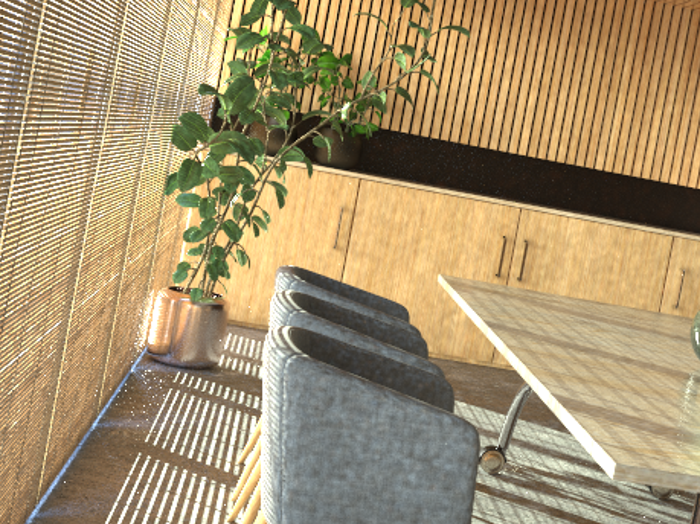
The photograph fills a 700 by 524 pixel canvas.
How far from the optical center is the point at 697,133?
35.5 ft

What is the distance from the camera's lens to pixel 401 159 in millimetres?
10921

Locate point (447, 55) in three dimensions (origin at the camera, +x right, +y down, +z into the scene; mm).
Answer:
(769, -1636, 10645)

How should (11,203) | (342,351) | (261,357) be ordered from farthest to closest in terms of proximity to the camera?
(261,357) > (342,351) > (11,203)

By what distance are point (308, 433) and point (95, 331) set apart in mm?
2205

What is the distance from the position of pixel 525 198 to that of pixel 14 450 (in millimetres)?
7183

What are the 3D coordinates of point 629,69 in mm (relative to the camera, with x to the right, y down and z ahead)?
(2247, -1558, 10711)

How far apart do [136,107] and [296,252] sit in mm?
4501

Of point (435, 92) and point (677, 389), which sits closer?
point (677, 389)

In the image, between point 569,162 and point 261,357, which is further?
point 569,162

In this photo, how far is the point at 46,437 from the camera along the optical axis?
498cm

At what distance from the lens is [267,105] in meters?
8.58

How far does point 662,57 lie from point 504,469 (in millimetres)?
4950

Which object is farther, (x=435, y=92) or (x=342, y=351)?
(x=435, y=92)

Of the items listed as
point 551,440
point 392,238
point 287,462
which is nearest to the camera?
point 287,462

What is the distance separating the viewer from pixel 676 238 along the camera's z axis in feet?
33.6

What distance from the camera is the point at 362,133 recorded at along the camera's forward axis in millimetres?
10344

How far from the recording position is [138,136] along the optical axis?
596 centimetres

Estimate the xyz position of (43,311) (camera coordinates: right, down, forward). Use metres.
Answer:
(-0.94, 0.15, 4.34)

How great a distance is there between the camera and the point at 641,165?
10795 mm

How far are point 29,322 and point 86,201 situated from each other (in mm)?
795

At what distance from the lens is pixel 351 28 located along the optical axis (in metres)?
10.6

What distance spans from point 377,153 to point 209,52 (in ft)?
7.01
